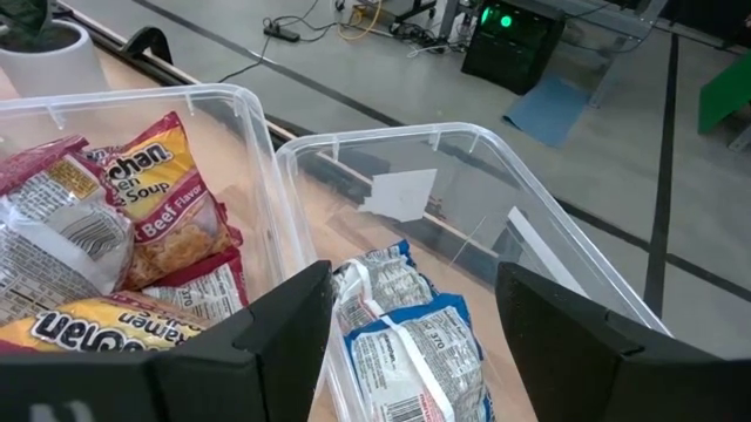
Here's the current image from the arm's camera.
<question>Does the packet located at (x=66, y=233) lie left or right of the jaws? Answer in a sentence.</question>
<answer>In the photo, the packet located at (x=66, y=233) is found to the left of the gripper.</answer>
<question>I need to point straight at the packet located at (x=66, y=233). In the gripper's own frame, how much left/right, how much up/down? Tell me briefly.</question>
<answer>Move 17.9 centimeters to the left and 2.5 centimeters down.</answer>
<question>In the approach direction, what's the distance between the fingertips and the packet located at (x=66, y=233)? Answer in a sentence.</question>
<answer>Along where the gripper points, the separation between its tips and the packet located at (x=66, y=233) is 8.7 centimeters.</answer>
